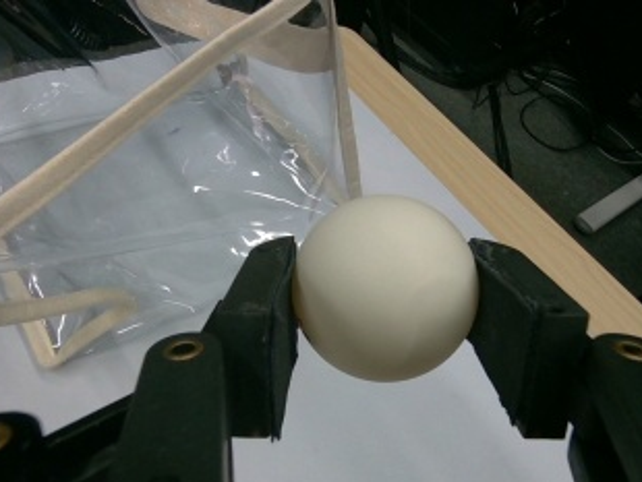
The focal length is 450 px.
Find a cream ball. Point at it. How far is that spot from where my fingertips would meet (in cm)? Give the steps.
Where the fingertips would meet: at (380, 274), depth ≈ 11.2 cm
Cream ball: at (384, 286), depth ≈ 8.1 cm
Forward = object depth - fingertip depth = 8.1 - 11.2 = -3.1 cm
Right of the fingertips ≈ -0.2 cm
Down from the fingertips ≈ 0.0 cm
Distance = sqrt(forward^2 + right^2 + down^2) = sqrt((-3.1)^2 + (-0.2)^2 + 0.0^2) = 3.1 cm
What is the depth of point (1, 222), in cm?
14.3
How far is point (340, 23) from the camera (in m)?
1.465
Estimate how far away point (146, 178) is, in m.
0.366
